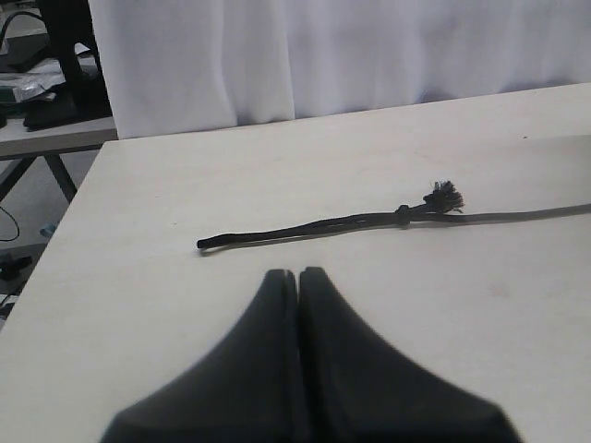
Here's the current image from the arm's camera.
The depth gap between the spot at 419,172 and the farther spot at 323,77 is 11.9 cm.
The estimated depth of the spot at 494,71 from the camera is 67.0 cm.
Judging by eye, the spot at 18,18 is 94.3 cm from the camera.
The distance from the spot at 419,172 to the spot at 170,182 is 30.2 cm.
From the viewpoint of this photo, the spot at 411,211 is 45.6 cm away.
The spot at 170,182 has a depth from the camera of 56.4 cm.
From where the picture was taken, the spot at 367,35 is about 62.1 cm away.
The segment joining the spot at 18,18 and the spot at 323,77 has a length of 70.6 cm.
